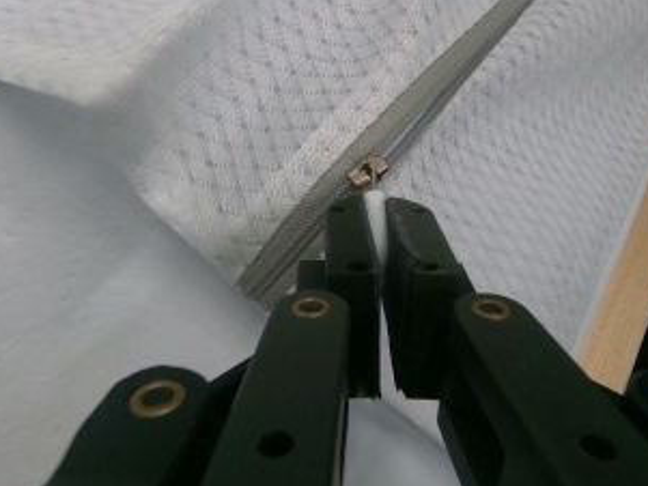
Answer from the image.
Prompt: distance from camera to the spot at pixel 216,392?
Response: 6.5 centimeters

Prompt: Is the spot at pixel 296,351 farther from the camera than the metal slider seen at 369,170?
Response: no

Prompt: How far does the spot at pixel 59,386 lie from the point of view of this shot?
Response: 11.5 centimeters

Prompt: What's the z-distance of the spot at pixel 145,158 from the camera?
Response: 14.1 centimeters

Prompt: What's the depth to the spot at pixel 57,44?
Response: 14.9 centimeters

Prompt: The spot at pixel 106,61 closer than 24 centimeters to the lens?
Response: yes

